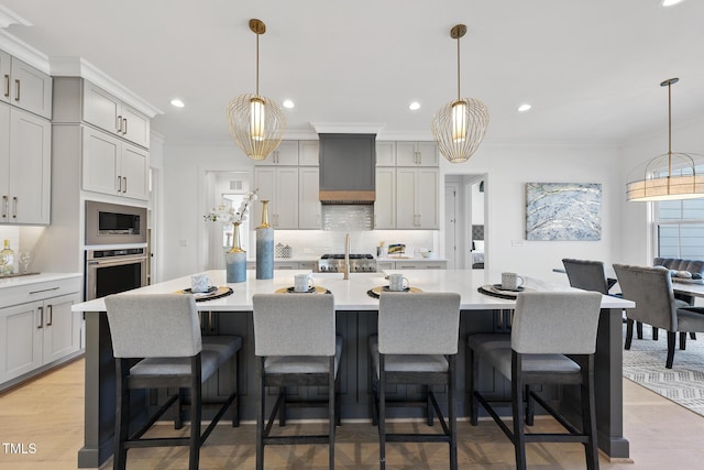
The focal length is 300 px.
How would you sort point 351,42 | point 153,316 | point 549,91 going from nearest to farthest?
point 153,316 < point 351,42 < point 549,91

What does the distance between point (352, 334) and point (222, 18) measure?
7.71ft

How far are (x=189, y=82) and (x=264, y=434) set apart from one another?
319 centimetres

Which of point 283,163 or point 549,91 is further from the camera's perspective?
point 283,163

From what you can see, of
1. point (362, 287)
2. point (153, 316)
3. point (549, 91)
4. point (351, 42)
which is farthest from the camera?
point (549, 91)

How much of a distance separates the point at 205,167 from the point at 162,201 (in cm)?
85

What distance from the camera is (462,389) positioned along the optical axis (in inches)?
79.3

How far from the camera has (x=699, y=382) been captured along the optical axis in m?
2.51

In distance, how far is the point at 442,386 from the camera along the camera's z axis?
6.60 feet

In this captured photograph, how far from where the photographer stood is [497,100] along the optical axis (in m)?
3.41

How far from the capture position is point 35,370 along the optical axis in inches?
100

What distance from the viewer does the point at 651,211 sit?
179 inches

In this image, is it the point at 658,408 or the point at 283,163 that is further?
the point at 283,163

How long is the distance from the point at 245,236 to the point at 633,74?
215 inches

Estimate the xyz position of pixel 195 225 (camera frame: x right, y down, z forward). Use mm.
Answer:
(-2481, -157, 4766)

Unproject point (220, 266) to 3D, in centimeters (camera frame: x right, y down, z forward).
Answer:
(-233, 56, 533)

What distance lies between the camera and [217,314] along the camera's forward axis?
1932mm

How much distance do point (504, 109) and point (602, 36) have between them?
135cm

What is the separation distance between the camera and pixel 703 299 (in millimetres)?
3967

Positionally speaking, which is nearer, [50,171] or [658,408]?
[658,408]

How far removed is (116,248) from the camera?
3.19 meters

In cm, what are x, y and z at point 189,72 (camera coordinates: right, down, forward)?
(-153, -154, 284)

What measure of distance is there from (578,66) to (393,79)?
5.42ft
